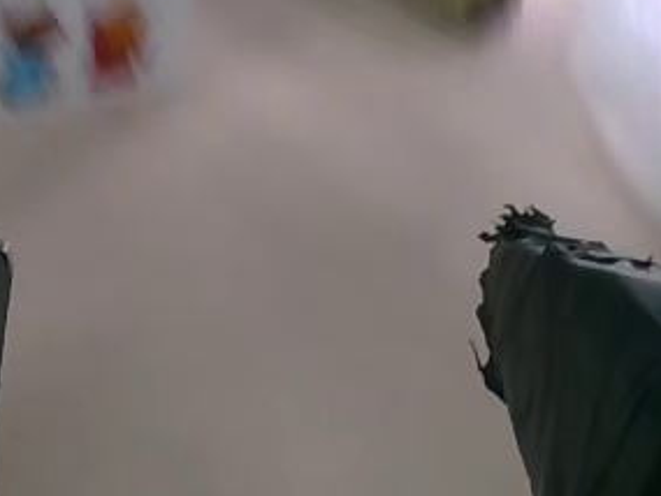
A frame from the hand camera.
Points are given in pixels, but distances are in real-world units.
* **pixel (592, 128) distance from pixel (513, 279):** 32.6 cm
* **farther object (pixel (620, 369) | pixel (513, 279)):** pixel (513, 279)
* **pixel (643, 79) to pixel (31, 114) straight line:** 23.6 cm
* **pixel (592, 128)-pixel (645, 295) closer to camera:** pixel (645, 295)
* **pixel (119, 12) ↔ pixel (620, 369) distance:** 31.0 cm
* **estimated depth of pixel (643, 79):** 37.3 cm
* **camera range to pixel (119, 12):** 35.3 cm
